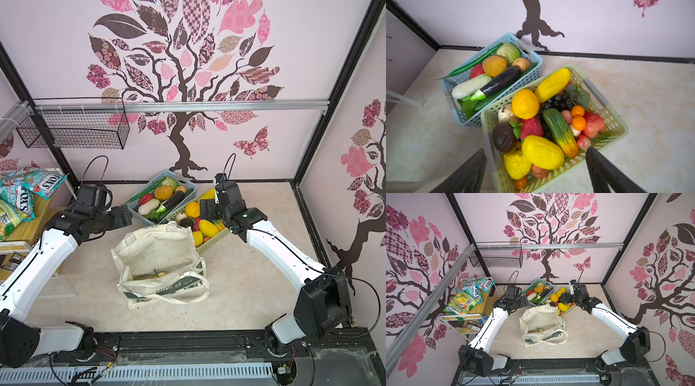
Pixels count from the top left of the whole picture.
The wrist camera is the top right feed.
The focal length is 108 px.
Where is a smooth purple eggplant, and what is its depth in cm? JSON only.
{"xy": [501, 81], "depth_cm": 30.7}
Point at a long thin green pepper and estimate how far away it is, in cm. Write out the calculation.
Location: (476, 61)
Endpoints: (446, 77), (500, 46)
Span in the image = sqrt((500 - 446)**2 + (77 - 46)**2) = 62 px
Actual span ~ 21.0 cm
Depth = focal length * actual span / span in the image = 108 * 21.0 / 62 = 36.6 cm
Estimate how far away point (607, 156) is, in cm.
27.4
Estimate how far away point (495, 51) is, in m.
0.381
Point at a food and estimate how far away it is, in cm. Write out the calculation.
Location: (525, 103)
Endpoints: (515, 94), (535, 115)
Span in the image = sqrt((535 - 515)**2 + (115 - 94)**2) = 29 px
Actual span ~ 6.9 cm
Depth = focal length * actual span / span in the image = 108 * 6.9 / 29 = 25.7 cm
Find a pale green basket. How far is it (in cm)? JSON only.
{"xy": [618, 123], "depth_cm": 23.5}
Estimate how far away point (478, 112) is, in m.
0.288
